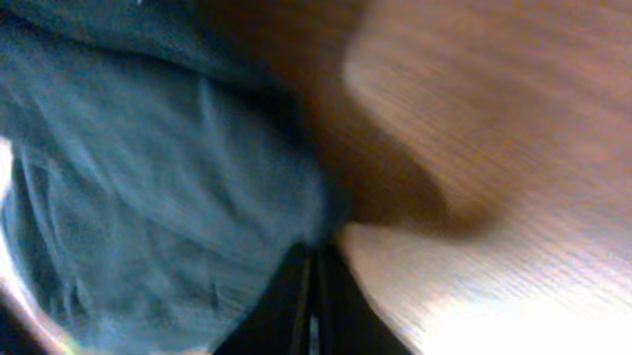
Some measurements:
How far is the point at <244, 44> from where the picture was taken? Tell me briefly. 10.4 centimeters, roughly.
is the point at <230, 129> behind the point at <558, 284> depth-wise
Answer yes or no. Yes.
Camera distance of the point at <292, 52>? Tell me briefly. Roughly 9.7 centimeters.
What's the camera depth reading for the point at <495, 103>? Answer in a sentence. I'd say 7.6 centimeters.
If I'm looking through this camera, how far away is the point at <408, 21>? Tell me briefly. 8.1 centimeters, roughly.
